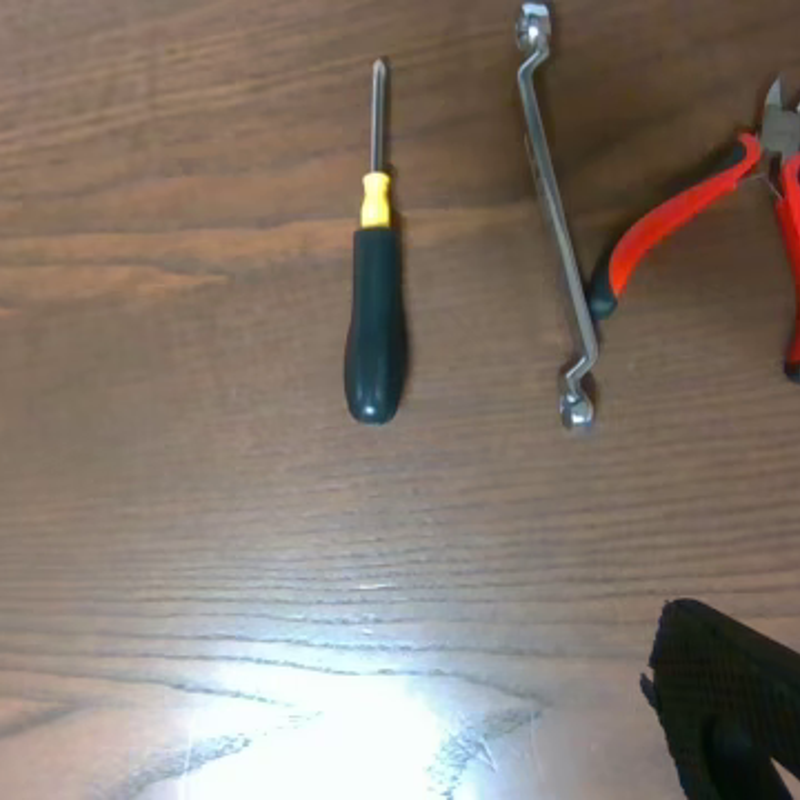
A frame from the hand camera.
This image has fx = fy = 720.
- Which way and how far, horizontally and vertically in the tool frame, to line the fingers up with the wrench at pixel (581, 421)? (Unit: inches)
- 4.0 in to the right; 1.8 in down
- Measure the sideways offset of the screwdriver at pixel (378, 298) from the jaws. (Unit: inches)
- 1.1 in to the right
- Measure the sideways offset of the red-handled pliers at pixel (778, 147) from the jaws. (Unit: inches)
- 6.6 in to the right
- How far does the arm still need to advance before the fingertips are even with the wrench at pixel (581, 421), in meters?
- 0.164 m
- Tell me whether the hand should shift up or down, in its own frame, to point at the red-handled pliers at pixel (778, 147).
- Up
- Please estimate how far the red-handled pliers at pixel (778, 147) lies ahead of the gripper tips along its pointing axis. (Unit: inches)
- 7.6 in
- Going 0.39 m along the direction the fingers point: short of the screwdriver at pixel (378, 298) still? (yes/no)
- No
